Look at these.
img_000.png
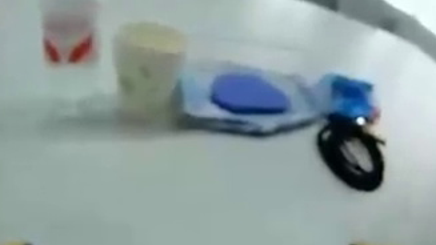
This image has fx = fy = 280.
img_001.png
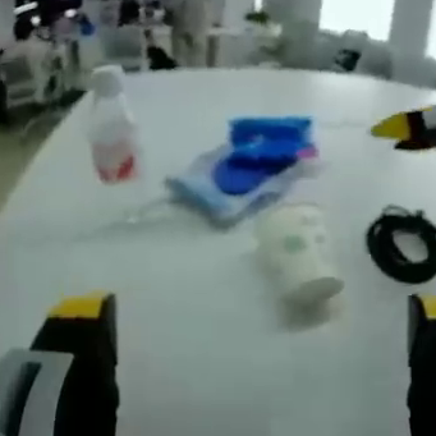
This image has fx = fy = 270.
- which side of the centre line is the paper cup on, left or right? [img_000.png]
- Left
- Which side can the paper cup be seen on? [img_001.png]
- Right
